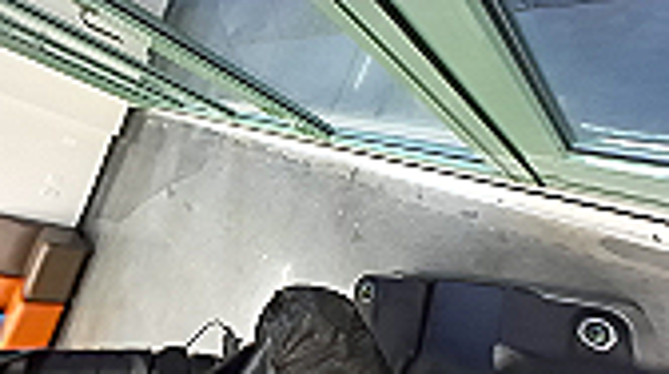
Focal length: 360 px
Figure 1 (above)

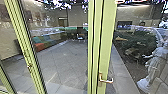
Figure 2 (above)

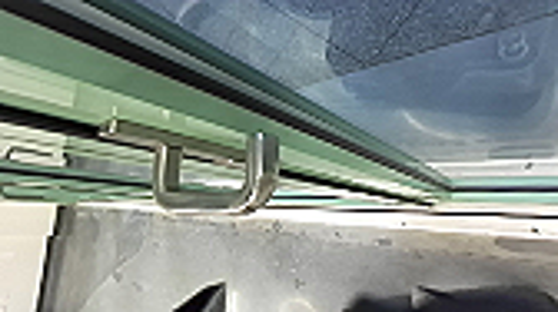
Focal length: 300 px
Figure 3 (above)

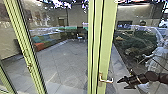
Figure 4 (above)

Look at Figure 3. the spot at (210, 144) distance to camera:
0.285 m.
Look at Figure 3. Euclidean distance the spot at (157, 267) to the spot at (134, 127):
2.230 m.
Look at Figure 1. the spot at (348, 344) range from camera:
0.718 m.
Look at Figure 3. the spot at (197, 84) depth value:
0.193 m.
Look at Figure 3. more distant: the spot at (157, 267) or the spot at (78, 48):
The spot at (157, 267).
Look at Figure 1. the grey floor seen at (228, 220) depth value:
2.129 m.
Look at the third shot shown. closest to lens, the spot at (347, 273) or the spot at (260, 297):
The spot at (347, 273).
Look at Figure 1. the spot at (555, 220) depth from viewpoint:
1.009 m.
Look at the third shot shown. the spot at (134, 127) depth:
0.231 m.
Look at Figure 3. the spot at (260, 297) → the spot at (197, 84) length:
1.527 m.
